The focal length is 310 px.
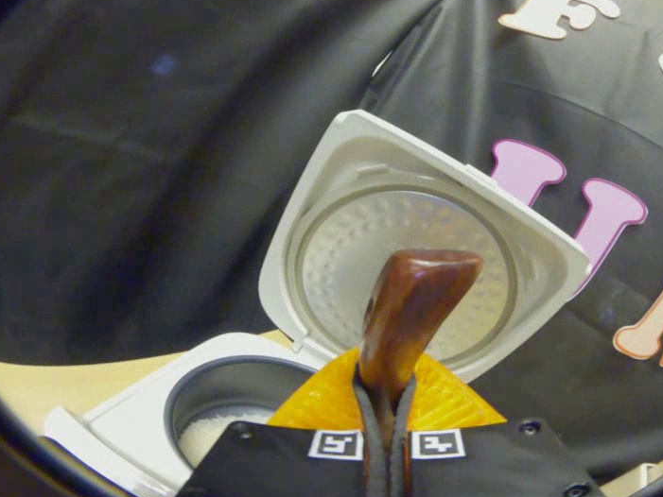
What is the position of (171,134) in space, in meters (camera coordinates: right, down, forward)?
(-0.330, -0.240, 0.505)

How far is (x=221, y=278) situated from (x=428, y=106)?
58.7 centimetres

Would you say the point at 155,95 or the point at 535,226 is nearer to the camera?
the point at 535,226

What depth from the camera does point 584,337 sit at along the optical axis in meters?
0.350

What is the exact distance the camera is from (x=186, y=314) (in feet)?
2.112

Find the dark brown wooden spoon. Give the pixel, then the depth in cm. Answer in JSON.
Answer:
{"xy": [409, 312], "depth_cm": 8.5}

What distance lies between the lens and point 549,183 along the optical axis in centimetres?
40.4

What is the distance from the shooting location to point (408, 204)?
0.180 m

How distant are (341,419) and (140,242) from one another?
0.657m

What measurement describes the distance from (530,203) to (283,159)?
18.02 inches

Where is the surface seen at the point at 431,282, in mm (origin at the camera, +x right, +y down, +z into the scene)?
(27, 11, 80)

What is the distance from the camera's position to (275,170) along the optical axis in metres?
0.553

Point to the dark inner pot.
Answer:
(224,404)

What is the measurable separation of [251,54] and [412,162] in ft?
1.753

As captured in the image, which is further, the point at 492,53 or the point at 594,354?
the point at 492,53

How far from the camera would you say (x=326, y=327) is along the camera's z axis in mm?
237

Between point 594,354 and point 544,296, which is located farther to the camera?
point 594,354

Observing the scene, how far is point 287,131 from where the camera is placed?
1.762ft

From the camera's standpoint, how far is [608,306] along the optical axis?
328mm
